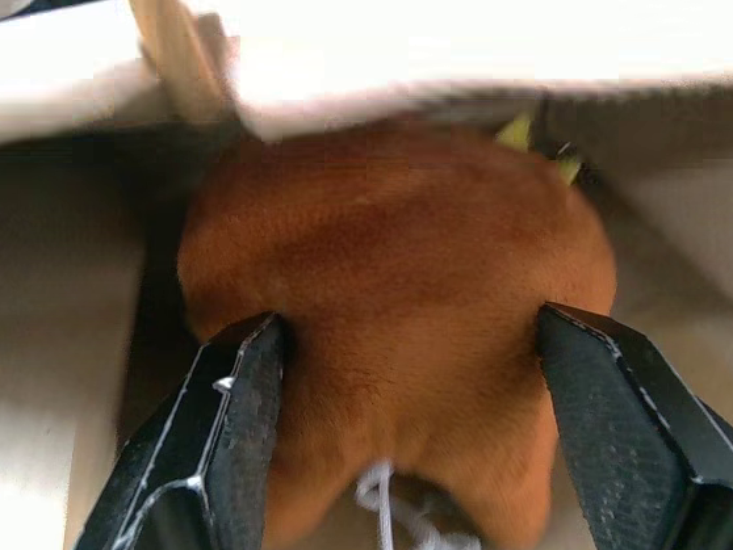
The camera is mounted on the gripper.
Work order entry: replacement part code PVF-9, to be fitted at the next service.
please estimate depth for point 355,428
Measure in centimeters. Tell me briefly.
The camera sees point 355,428 at a depth of 9.5 cm.
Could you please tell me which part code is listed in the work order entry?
The part code listed is PVF-9.
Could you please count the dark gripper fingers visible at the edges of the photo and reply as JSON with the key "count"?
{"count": 2}
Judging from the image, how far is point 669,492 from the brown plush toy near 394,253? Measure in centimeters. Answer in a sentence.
The estimated distance from the brown plush toy near 394,253 to point 669,492 is 5.4 cm.
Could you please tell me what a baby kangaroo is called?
A joey
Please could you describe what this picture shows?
A slightly blurry close-up shows a soft, reddish-brown furry object between two black gripper fingers, with a whitish cord near the bottom and pale surfaces around it.
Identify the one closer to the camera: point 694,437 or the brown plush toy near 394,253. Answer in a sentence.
Between point 694,437 and the brown plush toy near 394,253, the one closer to the camera is point 694,437.
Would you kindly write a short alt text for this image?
A robot gripper's two dark fingers reach around a fuzzy brown item among pale surfaces.
